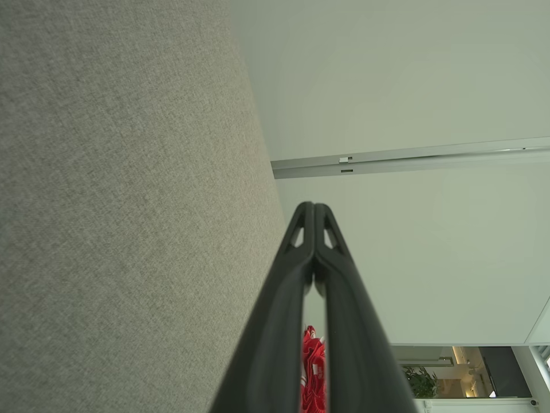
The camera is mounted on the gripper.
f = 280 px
Measured from the camera, the garment @ (313,373) is 493 mm away.
Out of the spot at (176,374) and the spot at (534,23), the one further from the camera is the spot at (534,23).
As the crow flies, the spot at (483,268) to the spot at (534,23) is 709 mm.
Between the spot at (419,122) and the spot at (233,208), the lens is nearest to the spot at (233,208).
Relative to the camera, the spot at (483,268) sits at a depth of 846 mm.
The Euclidean distance from the spot at (55,206) to the garment @ (313,373) measures 497 mm.
